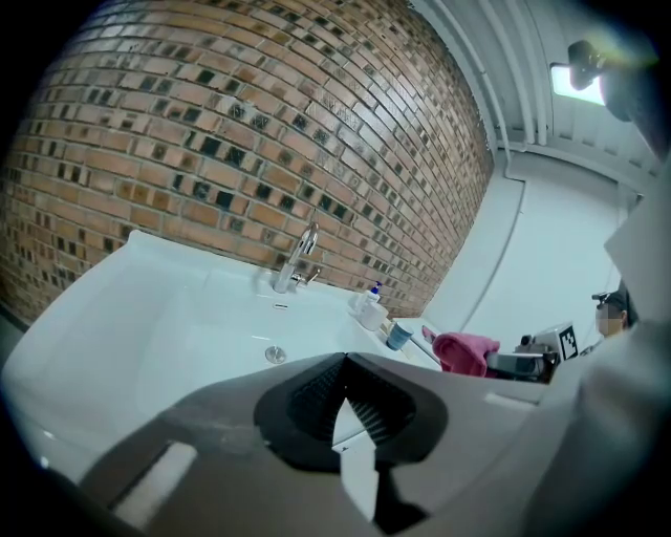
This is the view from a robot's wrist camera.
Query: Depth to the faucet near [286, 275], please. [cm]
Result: 49.5cm.
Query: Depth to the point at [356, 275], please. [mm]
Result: 749mm.
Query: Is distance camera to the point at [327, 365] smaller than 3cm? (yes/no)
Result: No.
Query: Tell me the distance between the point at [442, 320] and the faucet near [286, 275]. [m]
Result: 1.343m.
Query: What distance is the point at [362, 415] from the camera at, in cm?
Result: 8.2cm.
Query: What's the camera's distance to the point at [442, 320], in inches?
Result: 47.1in.
